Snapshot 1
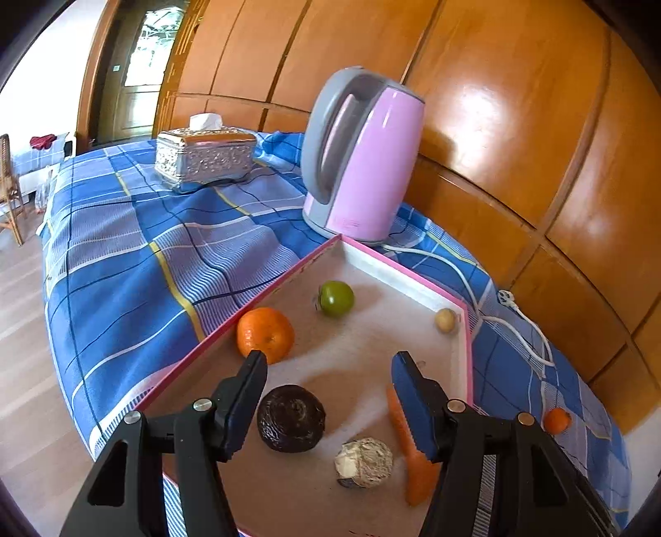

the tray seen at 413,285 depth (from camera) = 29.9 cm
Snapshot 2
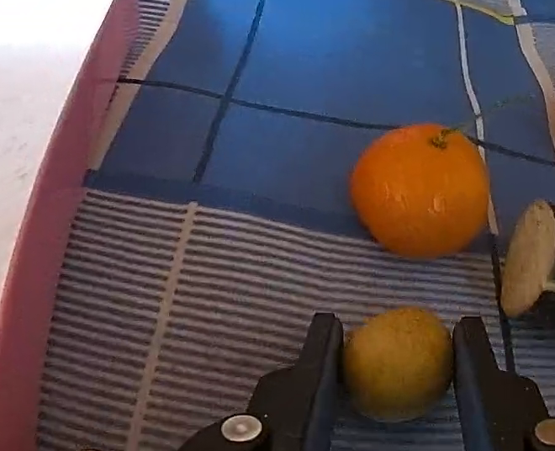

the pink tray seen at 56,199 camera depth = 12.5 cm
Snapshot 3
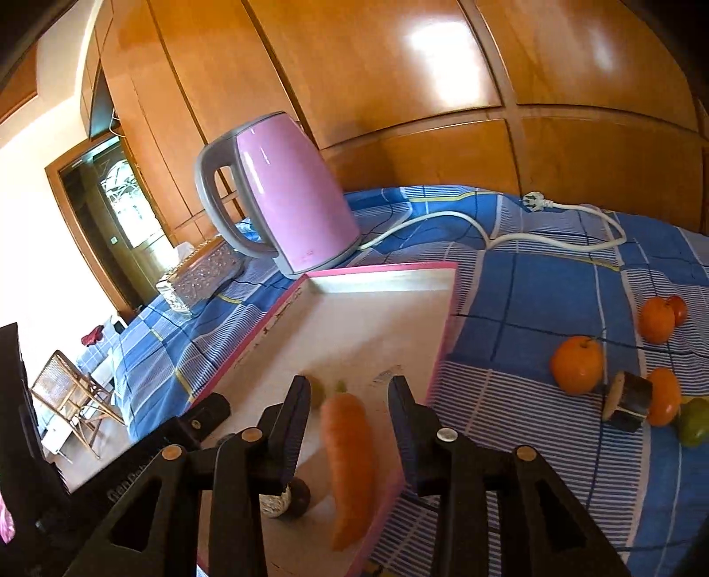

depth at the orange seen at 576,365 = 12.2 cm
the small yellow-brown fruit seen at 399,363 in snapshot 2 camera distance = 10.5 cm
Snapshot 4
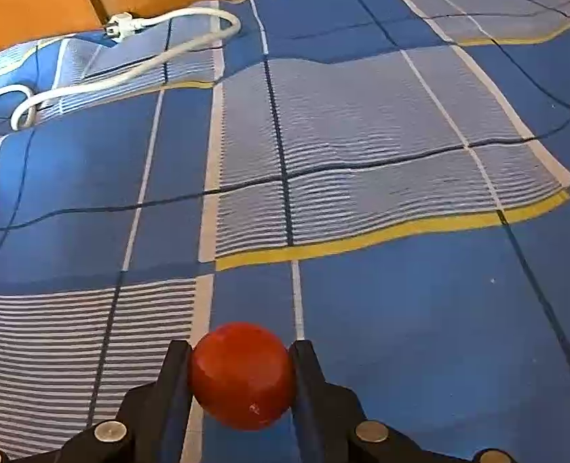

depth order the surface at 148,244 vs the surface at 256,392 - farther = The surface at 148,244
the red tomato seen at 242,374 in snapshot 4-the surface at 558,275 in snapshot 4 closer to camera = The red tomato seen at 242,374 in snapshot 4
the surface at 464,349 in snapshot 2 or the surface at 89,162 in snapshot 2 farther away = The surface at 89,162 in snapshot 2
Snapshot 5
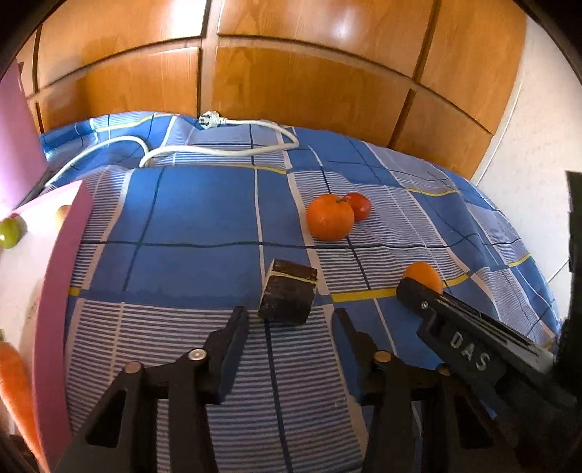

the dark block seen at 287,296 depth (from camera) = 11.0 cm
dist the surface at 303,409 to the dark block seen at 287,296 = 6.2 cm
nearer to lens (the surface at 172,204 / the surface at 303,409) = The surface at 303,409
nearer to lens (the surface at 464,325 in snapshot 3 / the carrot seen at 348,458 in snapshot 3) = The carrot seen at 348,458 in snapshot 3
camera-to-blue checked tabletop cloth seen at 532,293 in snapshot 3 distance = 20.9 cm
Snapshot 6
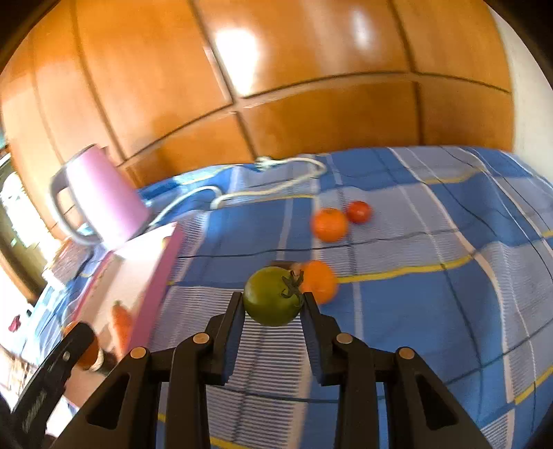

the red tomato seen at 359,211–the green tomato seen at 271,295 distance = 17.0 cm
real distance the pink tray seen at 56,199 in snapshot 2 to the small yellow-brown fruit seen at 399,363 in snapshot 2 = 9.2 cm
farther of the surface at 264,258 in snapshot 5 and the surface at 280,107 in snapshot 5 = The surface at 280,107 in snapshot 5
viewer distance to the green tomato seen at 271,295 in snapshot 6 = 10.4 cm
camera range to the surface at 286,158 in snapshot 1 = 59.2 cm
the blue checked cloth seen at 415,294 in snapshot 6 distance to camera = 14.8 cm
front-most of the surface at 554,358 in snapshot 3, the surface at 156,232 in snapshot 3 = The surface at 554,358 in snapshot 3
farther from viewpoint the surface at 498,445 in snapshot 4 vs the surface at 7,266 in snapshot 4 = The surface at 7,266 in snapshot 4
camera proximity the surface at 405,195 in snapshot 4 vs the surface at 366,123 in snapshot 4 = The surface at 405,195 in snapshot 4
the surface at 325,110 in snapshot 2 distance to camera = 18.3 cm
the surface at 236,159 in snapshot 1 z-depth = 40.6 cm
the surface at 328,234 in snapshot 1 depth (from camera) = 35.2 cm
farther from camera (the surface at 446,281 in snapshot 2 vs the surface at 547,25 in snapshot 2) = The surface at 547,25 in snapshot 2
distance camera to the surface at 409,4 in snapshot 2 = 23.2 cm
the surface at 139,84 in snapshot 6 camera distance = 33.9 cm
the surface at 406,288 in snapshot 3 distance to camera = 27.3 cm
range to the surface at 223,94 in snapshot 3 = 47.9 cm
